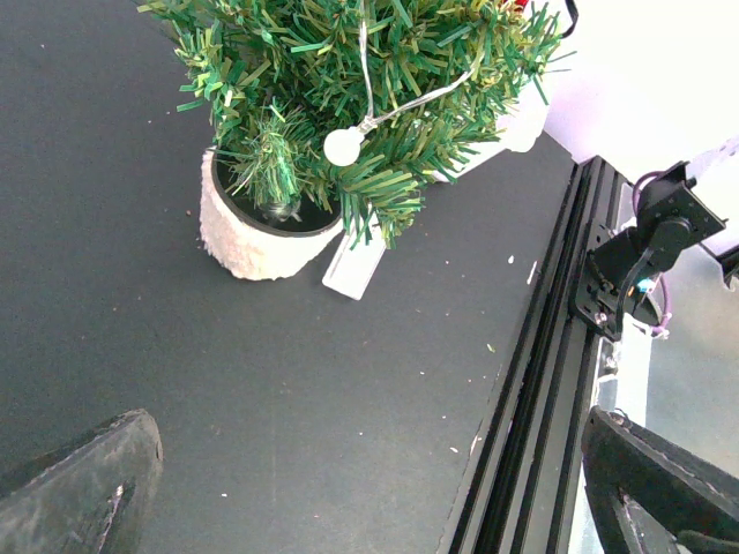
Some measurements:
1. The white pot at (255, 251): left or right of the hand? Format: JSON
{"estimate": "left"}
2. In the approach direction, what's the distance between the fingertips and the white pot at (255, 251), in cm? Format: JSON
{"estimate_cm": 20.8}
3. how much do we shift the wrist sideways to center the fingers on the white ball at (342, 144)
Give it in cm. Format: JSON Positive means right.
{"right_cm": -1.5}
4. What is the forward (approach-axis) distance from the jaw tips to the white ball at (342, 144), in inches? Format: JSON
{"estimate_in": 5.0}
